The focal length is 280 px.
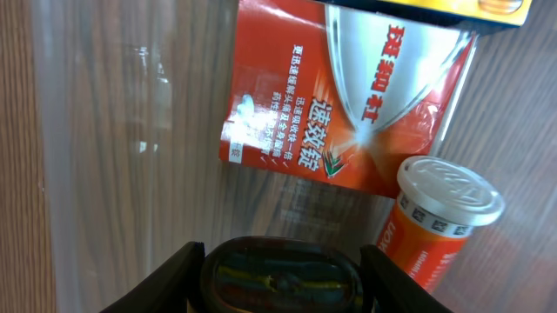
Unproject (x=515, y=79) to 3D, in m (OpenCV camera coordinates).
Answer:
(0.110, -0.036, 0.130)

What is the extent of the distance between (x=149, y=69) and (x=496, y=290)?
0.776ft

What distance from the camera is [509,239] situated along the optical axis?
15.2 centimetres

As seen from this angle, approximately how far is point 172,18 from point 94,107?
7.6cm

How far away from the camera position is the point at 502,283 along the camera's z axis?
159 millimetres

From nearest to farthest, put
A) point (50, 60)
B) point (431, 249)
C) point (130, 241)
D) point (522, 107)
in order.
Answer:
point (431, 249) → point (522, 107) → point (50, 60) → point (130, 241)

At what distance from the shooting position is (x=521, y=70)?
0.423 feet

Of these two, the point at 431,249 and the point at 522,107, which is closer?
the point at 431,249

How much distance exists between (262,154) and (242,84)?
0.102ft

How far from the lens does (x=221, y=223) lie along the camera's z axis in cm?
18.1

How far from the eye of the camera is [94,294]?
8.79 inches

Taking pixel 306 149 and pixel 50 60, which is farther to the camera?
pixel 50 60

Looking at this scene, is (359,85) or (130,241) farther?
(130,241)

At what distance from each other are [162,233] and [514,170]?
21.1 centimetres

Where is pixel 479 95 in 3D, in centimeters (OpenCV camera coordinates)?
(9.6, -3.0, 13.5)

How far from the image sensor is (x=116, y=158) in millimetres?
182

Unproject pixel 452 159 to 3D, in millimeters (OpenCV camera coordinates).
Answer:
(89, 1, 145)

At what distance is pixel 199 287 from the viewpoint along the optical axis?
0.261 feet

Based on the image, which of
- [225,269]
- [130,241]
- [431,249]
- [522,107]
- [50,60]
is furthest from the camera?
[130,241]

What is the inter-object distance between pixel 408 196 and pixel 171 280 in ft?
0.278

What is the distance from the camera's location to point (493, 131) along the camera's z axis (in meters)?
0.138

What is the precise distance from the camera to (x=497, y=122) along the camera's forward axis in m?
0.137
